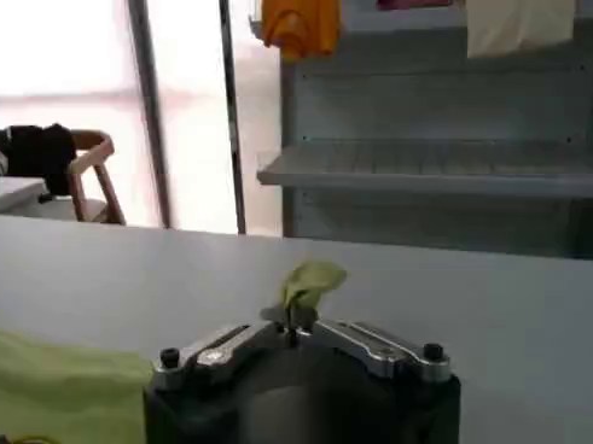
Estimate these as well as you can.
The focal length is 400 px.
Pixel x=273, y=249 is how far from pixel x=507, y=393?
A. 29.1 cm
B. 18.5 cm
A.
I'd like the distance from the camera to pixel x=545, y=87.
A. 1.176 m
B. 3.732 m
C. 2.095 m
A.
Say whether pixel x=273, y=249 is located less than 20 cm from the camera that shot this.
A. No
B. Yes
A.
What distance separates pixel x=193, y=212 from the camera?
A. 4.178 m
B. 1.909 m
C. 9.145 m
B.
